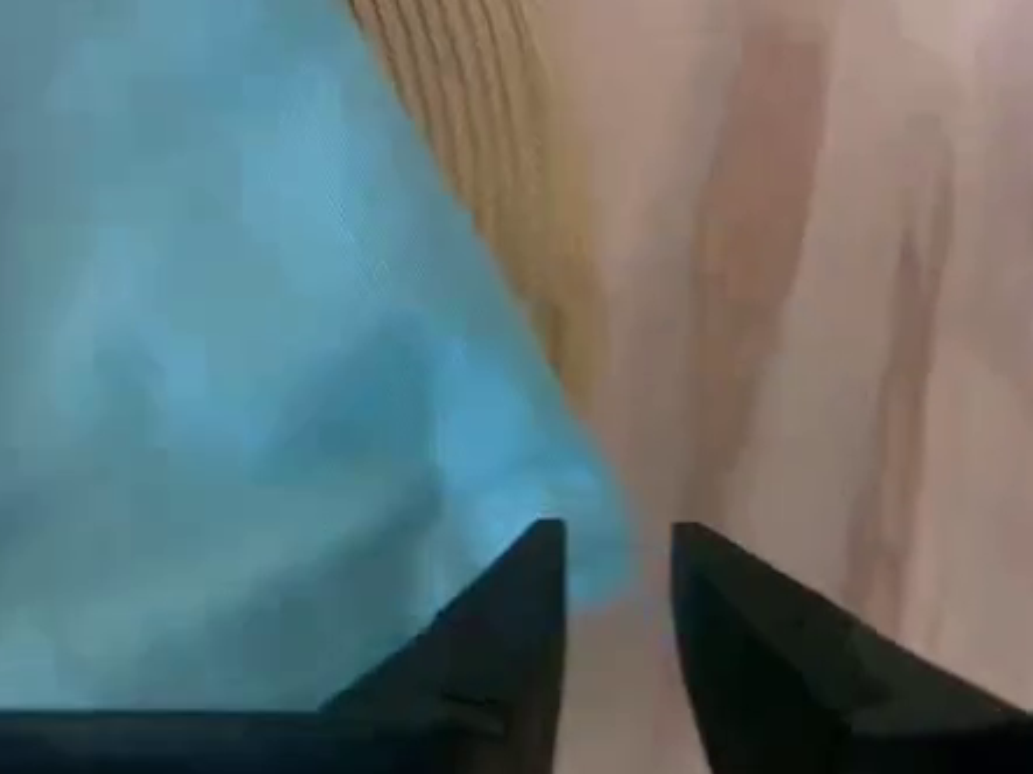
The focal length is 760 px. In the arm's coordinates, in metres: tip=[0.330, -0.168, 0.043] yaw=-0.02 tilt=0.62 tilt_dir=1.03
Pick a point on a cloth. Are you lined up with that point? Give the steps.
Cloth: at (185, 432)
Going straight down, the gripper lands at: (520, 558)
Offset right in the image ≈ -0.063 m
Offset up in the image ≈ 0.022 m
Image right, in the arm's axes = (cos(yaw), sin(yaw)) = (cos(-0.02), sin(-0.02)) = (1.000, -0.020)
Image up, in the arm's axes = (-sin(yaw), cos(yaw)) = (0.020, 1.000)
Move = offset right * image right + offset up * image up = -0.063 * (1.000, -0.020) + 0.022 * (0.020, 1.000) = (-0.063, 0.023) m
Goal = tip + move = (0.330, -0.168) + (-0.063, 0.023) = (0.267, -0.145) m
Distance to move = sqrt((-0.063)^2 + 0.023^2) = 0.067 m
Lined up (within 0.02 m)? 0.067 >= 0.02, so no
